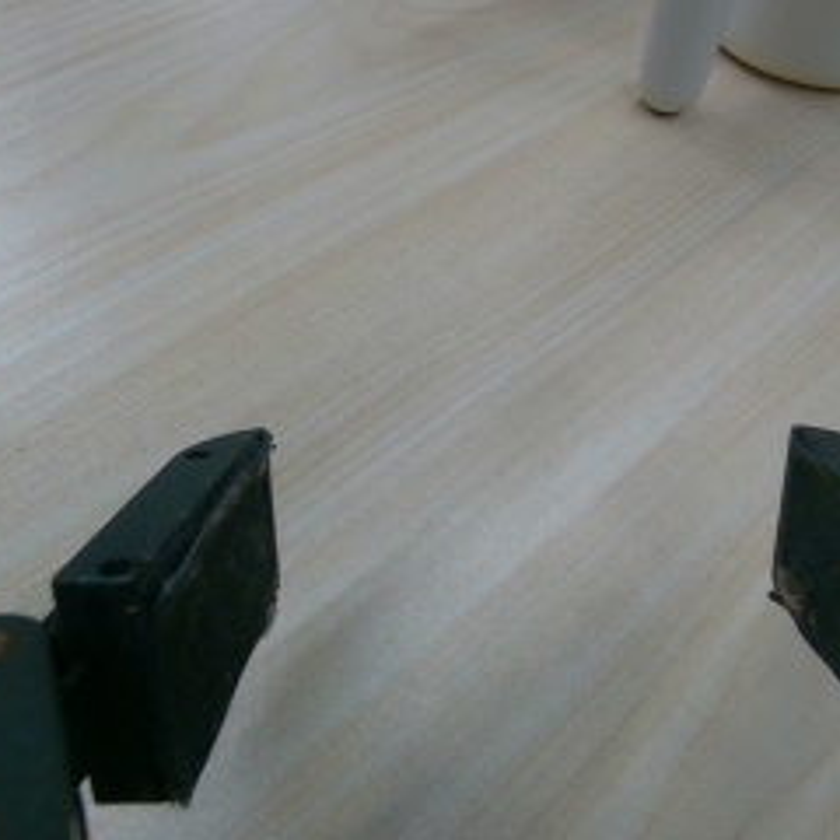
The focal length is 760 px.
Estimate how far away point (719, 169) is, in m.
0.196
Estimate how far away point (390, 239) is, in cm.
17.3
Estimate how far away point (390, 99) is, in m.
0.205
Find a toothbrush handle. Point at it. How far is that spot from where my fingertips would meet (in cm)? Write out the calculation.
Where the fingertips would meet: at (538, 463), depth ≈ 11.2 cm
Toothbrush handle: at (680, 54), depth ≈ 19.2 cm
Forward = object depth - fingertip depth = 19.2 - 11.2 = 8.0 cm
Right of the fingertips ≈ 4.4 cm
Down from the fingertips ≈ -9.9 cm
Straight-line distance = √(forward² + right² + down²) = √(8.0² + 4.4² + (-9.9)²) = 13.5 cm
